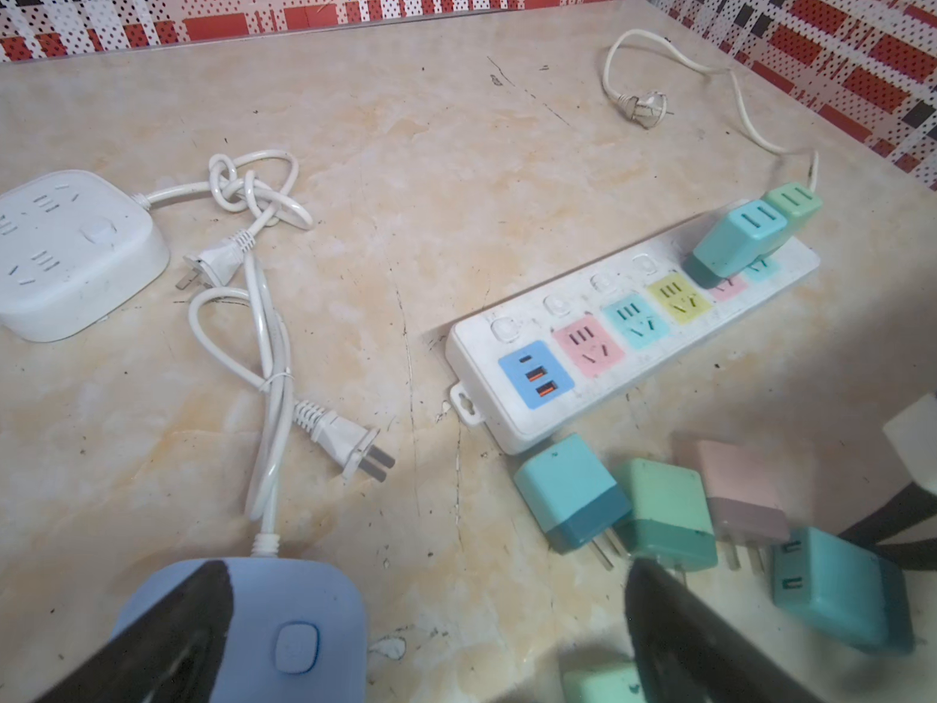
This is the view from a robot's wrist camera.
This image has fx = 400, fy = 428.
How far across, left or right, is the long white power strip located at (x=621, y=354) from the jaws, in m? A rough figure will do.

Close to 0.12 m to the right.

Whether the pale blue socket block located at (x=279, y=635) is to the gripper's right. Answer yes or no.

no

Would you say the end effector should go up or down, in its camera view, to point directly at the pale blue socket block located at (x=279, y=635)?

Camera frame says down.

